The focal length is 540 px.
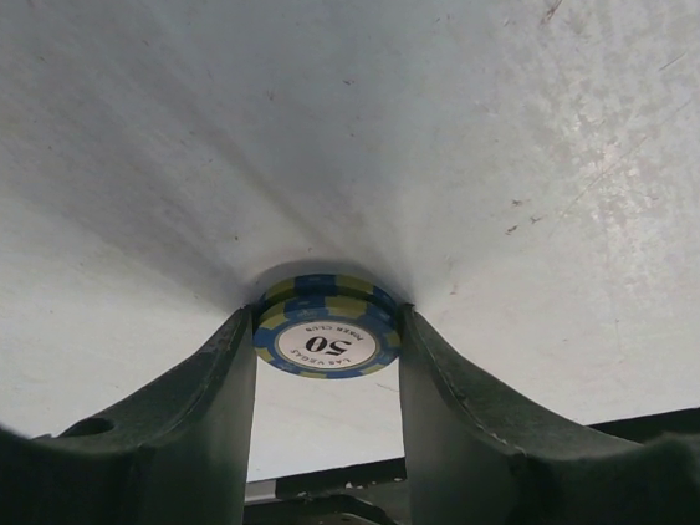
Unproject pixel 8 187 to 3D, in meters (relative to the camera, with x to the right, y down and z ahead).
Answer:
(-0.074, -0.016, 0.113)

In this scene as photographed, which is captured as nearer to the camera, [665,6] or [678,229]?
[665,6]

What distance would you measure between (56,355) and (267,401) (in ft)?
0.412

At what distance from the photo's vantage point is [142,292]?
0.144 meters

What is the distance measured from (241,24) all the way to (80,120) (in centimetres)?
3.9

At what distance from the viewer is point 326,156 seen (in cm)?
10.4

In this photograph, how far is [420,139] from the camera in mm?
100

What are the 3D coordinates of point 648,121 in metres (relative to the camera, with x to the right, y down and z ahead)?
(0.053, -0.025, 0.096)

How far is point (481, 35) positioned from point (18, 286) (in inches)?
5.27

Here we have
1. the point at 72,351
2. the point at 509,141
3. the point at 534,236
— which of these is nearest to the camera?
the point at 509,141

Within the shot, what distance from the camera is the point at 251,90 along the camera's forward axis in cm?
9.2

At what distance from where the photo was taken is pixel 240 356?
0.120 m

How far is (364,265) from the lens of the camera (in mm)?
132

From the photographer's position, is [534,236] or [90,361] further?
[90,361]

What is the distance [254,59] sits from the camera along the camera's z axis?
88 mm

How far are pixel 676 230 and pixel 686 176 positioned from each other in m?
0.017

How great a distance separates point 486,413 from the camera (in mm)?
82

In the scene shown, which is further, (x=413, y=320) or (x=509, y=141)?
(x=413, y=320)

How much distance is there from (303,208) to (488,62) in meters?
0.048

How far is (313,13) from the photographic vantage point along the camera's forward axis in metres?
0.081

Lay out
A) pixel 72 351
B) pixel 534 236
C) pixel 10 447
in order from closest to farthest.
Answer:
1. pixel 10 447
2. pixel 534 236
3. pixel 72 351

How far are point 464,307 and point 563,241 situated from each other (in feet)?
0.110

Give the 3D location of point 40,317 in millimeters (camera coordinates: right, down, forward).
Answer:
(-93, 17, 157)
